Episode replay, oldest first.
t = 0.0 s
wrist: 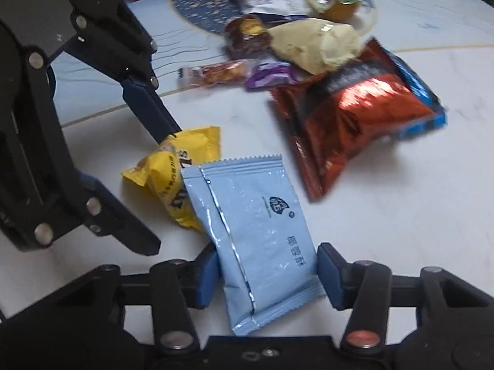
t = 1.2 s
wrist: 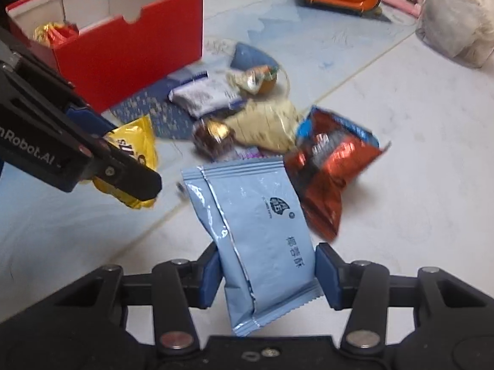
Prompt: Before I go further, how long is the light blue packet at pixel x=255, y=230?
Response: 7.5 centimeters

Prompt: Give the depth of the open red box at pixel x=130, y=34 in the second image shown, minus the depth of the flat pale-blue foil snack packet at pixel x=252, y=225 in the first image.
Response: 16.6 centimeters

